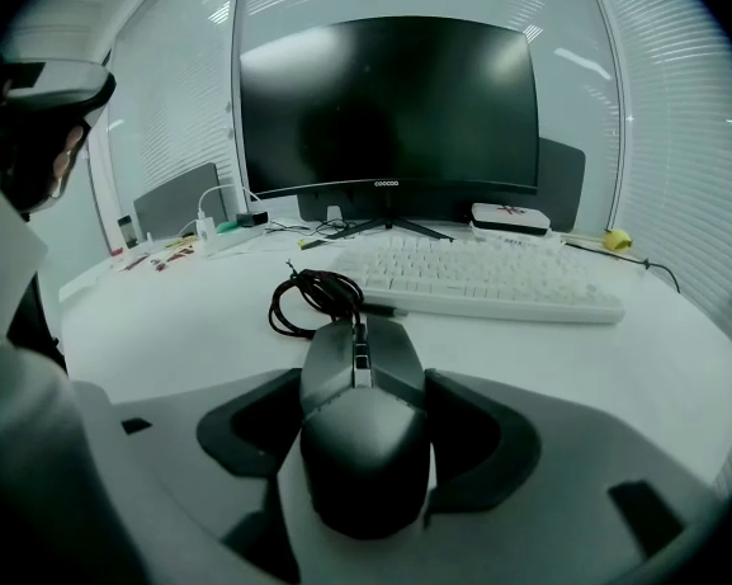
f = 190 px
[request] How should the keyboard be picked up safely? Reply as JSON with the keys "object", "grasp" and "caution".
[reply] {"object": "white keyboard", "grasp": "hold it by the edges of its case and keep it level", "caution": "avoid pressing the keys, and check that no cable is caught before lifting"}
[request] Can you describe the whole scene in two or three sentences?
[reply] A white desk holds a curved monitor with a dark screen, a white keyboard and a dark wired mouse with its cable bundled up. The mouse sits between the gripper's jaws in the foreground, and small items and cables lie towards the back of the desk. Behind the desk are glass panels and window blinds.
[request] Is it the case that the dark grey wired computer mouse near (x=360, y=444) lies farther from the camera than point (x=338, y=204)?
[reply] no
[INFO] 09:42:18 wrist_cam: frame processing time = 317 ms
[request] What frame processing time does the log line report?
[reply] The log line reports a frame processing time of 317 ms.
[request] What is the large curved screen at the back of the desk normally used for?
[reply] It is normally used to display images and text from a computer.
